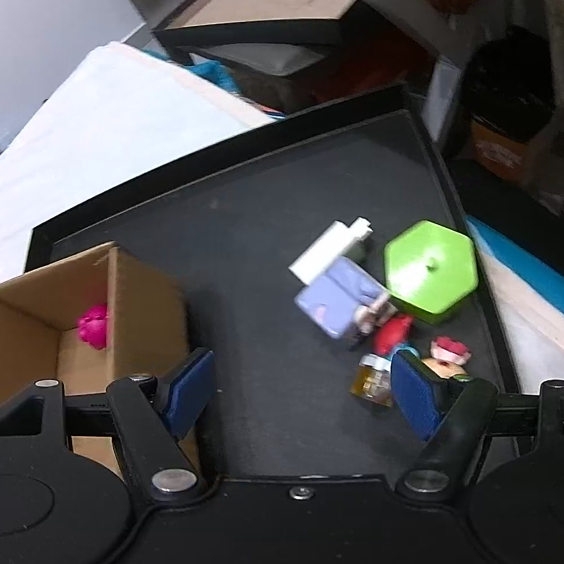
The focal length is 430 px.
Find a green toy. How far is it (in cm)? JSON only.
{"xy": [431, 269], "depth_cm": 23.0}
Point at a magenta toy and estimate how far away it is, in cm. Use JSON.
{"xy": [92, 324], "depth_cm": 28.4}
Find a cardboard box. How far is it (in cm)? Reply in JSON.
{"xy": [28, 340], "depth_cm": 29.8}
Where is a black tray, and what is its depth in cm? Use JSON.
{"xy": [223, 218], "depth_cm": 34.6}
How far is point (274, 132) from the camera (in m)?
0.338
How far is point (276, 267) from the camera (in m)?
0.313
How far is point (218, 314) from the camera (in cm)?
31.3
